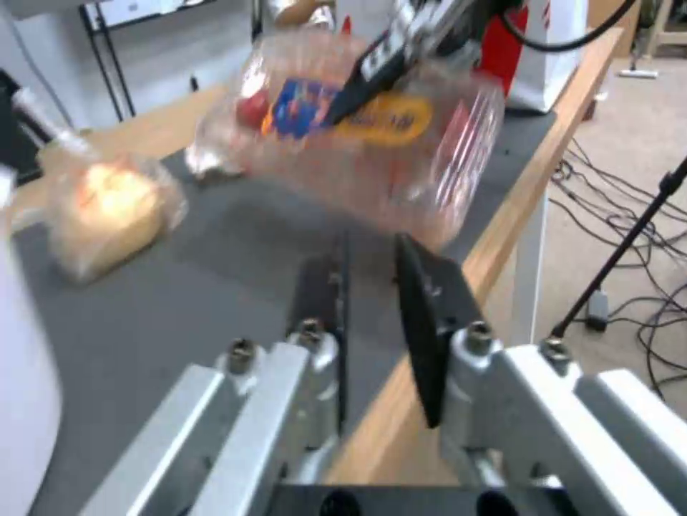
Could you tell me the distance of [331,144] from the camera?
0.732ft

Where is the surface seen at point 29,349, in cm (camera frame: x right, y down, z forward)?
(-14.6, 3.2, 16.0)

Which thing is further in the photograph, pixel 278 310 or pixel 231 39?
pixel 231 39

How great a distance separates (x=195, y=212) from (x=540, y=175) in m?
0.32

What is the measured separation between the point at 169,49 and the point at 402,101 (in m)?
3.04

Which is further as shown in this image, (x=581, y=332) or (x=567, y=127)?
(x=581, y=332)

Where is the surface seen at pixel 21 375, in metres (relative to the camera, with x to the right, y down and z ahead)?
(-0.143, 0.039, 0.152)

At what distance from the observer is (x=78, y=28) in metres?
2.20

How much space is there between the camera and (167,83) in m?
2.70

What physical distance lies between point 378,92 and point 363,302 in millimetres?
99

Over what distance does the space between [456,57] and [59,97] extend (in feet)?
9.21

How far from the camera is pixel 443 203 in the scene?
189 millimetres

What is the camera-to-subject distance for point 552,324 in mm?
1229

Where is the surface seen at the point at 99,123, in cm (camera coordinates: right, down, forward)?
(-168.6, -70.2, 238.4)

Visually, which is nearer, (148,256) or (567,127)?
(148,256)

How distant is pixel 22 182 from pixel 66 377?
0.37 metres

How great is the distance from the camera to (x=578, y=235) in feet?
5.00

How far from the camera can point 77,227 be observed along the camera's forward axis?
0.880ft

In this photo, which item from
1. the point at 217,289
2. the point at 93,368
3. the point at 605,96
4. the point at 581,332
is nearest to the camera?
the point at 93,368

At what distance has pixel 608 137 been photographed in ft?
6.82

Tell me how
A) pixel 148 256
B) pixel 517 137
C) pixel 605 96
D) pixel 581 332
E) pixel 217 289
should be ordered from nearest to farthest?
pixel 217 289 → pixel 148 256 → pixel 517 137 → pixel 581 332 → pixel 605 96

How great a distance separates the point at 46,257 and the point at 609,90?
3.33 m

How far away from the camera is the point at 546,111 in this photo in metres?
0.38
